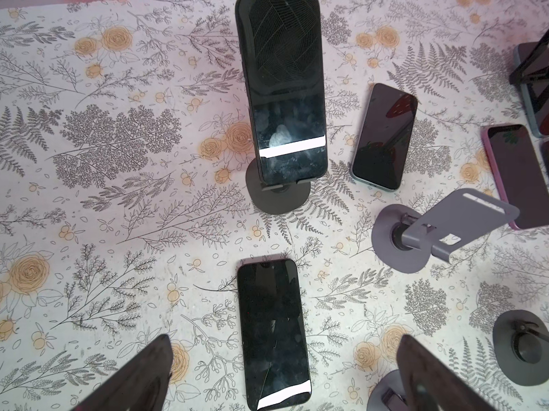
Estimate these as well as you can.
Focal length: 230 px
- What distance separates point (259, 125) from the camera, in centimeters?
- Roughly 21.2 centimeters from the viewpoint.
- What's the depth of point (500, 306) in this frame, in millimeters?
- Depth: 271 millimeters.
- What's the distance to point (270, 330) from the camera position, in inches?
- 9.9 inches from the camera.
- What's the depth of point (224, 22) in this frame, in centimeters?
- Roughly 34.9 centimeters.
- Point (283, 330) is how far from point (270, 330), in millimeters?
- They're about 14 millimeters apart.
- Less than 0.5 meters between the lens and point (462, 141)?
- yep
